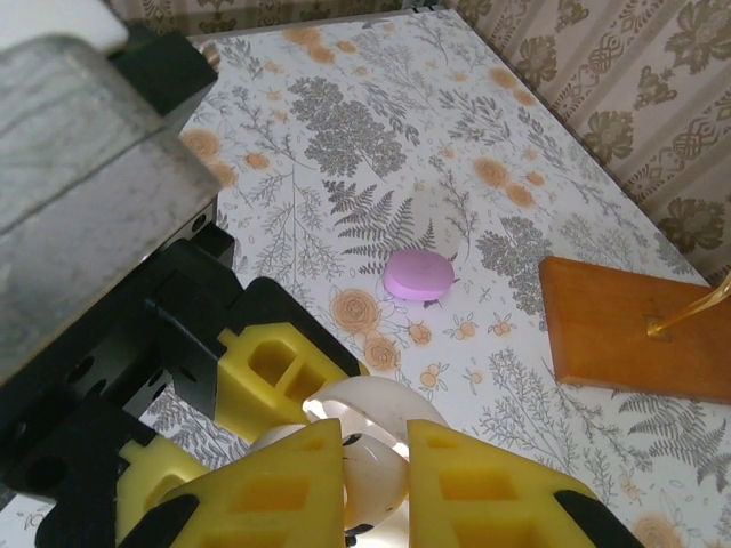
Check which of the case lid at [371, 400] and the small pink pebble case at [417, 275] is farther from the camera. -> the small pink pebble case
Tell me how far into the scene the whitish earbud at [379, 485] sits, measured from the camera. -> 3.7 in
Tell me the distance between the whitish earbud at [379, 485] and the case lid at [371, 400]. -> 0.7 in
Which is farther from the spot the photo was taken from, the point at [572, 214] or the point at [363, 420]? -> the point at [572, 214]
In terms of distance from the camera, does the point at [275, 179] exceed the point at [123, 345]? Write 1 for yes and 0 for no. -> 1
